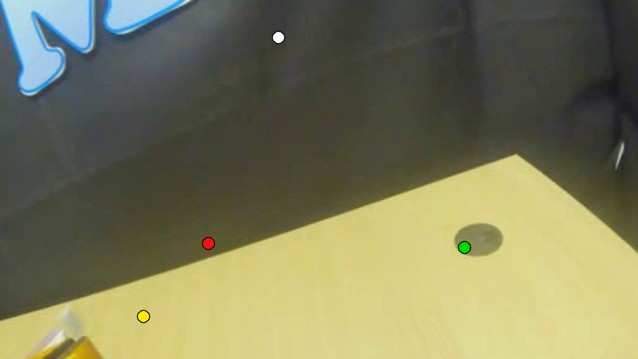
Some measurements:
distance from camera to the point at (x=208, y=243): 54.9 centimeters
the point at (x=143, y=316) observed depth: 41.0 centimeters
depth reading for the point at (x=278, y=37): 45.2 centimeters
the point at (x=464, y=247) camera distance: 37.8 centimeters
